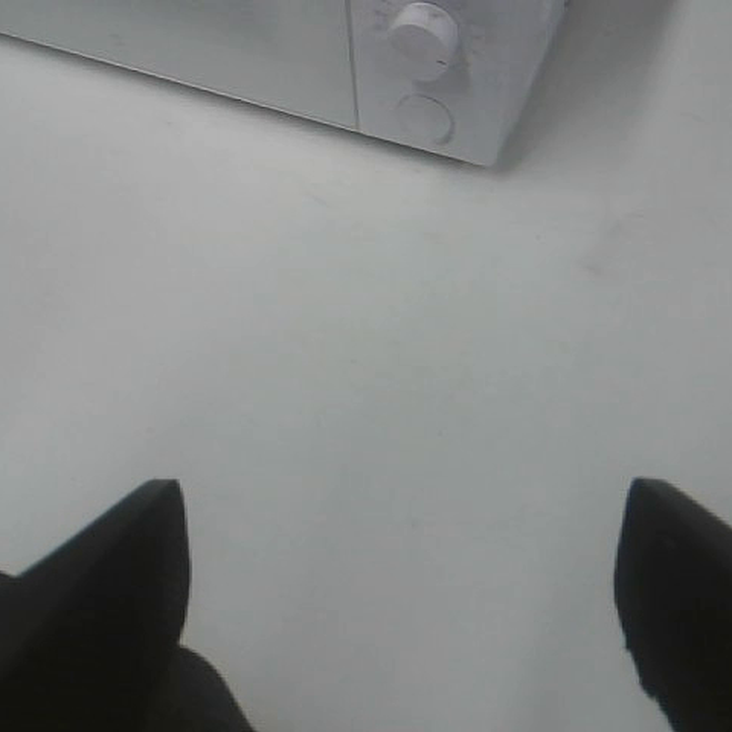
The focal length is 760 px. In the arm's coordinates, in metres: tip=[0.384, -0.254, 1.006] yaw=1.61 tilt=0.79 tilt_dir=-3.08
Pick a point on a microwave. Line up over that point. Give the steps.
Microwave: at (293, 55)
Spot straight below the gripper: (400, 632)
Offset right in the image ≈ -0.063 m
Offset up in the image ≈ 0.323 m
Image right, in the arm's axes = (cos(yaw), sin(yaw)) = (cos(1.61), sin(1.61)) = (-0.039, 0.999)
Image up, in the arm's axes = (-sin(yaw), cos(yaw)) = (-0.999, -0.039)
Move = offset right * image right + offset up * image up = -0.063 * (-0.039, 0.999) + 0.323 * (-0.999, -0.039) = (-0.320, -0.076) m
Goal = tip + move = (0.384, -0.254) + (-0.320, -0.076) = (0.064, -0.330) m
Distance to move = sqrt((-0.320)^2 + (-0.076)^2) = 0.329 m
Lined up already (within 0.02 m)? 0.329 >= 0.02, so no
